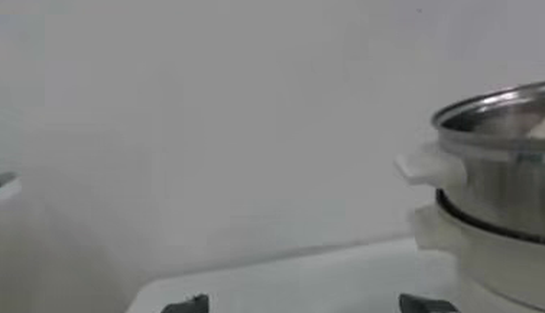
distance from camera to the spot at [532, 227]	31 centimetres
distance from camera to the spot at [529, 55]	66 centimetres
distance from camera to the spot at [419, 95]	68 centimetres
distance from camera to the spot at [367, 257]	68 centimetres
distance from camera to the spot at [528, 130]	47 centimetres
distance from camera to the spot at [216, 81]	69 centimetres
